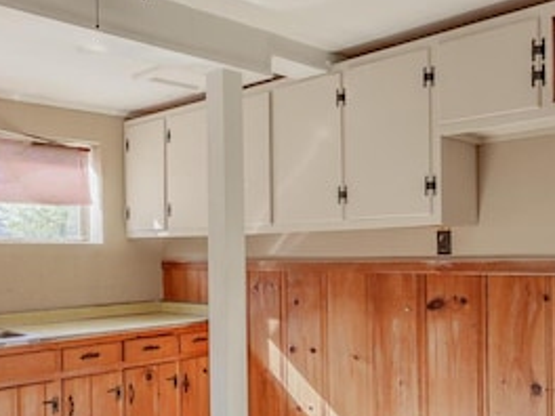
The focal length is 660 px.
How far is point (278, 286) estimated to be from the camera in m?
3.78

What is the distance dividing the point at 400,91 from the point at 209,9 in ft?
2.92

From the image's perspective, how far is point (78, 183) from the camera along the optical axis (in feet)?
13.6

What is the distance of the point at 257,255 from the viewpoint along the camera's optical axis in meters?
3.90

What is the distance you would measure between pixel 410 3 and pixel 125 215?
2.41m

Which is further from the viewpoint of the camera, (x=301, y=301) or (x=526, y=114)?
(x=301, y=301)

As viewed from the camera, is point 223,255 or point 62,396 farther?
point 62,396

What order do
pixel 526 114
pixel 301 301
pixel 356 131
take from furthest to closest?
pixel 301 301, pixel 356 131, pixel 526 114

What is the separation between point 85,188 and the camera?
418 cm

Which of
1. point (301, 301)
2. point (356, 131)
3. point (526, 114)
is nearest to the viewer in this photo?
point (526, 114)

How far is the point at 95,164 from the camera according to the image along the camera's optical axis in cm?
425

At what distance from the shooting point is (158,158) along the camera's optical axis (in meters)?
4.14

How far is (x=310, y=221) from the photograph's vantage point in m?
3.25

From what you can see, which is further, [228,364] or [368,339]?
[368,339]

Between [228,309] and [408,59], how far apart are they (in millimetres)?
1302

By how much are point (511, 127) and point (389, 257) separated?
0.92 m

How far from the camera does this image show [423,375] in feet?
10.3

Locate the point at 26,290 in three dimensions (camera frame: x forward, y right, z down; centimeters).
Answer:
(378, -149, 49)

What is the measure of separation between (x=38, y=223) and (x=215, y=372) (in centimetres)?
181

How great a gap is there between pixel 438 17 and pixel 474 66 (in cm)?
30

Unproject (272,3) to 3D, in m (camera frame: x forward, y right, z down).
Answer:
(2.60, -0.03, -0.78)

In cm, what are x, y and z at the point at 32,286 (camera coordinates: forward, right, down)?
(382, -146, 47)

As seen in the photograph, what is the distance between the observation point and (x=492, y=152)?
3.00 m
